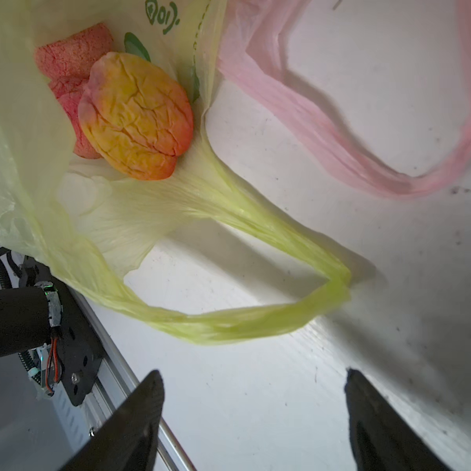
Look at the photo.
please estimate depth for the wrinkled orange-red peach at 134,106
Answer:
That's 152 mm.
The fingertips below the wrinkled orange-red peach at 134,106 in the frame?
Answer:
Yes.
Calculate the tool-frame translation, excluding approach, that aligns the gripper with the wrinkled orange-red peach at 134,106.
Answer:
Move 69 mm to the left and 80 mm up.
